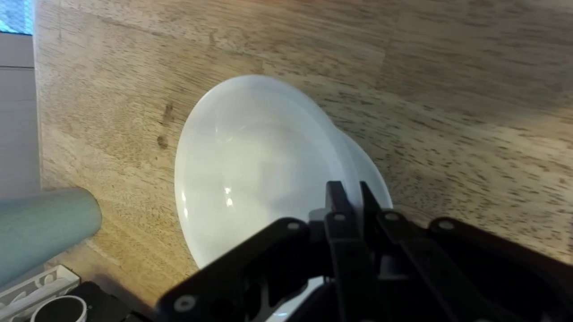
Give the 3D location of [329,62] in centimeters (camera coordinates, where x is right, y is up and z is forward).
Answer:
(2.6, 6.4, 20.9)

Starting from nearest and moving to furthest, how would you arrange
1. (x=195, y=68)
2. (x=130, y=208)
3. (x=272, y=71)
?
(x=272, y=71), (x=195, y=68), (x=130, y=208)

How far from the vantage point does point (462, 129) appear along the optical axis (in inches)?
7.27

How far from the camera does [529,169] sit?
17.5cm

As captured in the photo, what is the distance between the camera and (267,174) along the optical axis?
217mm

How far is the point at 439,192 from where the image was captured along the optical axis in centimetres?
19.7

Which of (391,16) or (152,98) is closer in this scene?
(391,16)

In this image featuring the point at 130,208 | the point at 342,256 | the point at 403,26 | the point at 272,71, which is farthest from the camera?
the point at 130,208

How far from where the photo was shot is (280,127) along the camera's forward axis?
0.656 feet

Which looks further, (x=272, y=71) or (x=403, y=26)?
(x=272, y=71)

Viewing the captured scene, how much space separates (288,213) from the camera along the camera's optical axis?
21.6 cm

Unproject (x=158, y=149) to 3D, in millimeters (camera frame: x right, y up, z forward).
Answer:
(-118, 13, 297)

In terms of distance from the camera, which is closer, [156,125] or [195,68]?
[195,68]

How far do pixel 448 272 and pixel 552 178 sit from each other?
12.6 centimetres

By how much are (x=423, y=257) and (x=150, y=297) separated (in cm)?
33.9

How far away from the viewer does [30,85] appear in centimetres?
116.7

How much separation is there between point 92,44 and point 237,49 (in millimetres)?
161

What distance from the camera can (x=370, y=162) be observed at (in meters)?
0.207

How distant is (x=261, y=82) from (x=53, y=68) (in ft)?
0.935

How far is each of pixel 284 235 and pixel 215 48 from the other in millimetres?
181

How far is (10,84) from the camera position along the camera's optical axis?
3.670 ft

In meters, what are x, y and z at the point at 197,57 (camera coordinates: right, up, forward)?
(-0.071, 0.083, 0.255)

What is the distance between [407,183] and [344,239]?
0.114 metres
